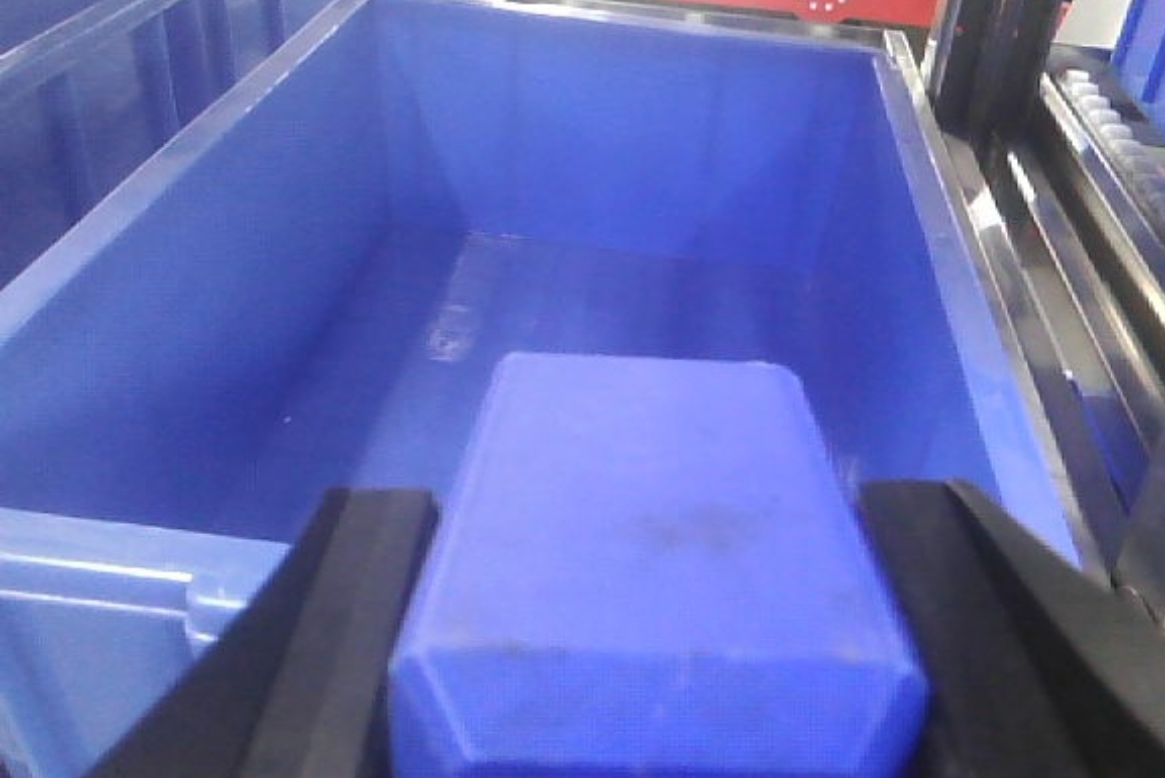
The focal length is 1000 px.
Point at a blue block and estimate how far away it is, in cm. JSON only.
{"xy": [653, 611], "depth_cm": 7.7}
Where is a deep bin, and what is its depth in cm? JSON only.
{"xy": [451, 182], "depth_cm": 70.8}
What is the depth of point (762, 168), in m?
0.680
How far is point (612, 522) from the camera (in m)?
0.087
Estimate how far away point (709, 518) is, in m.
0.088
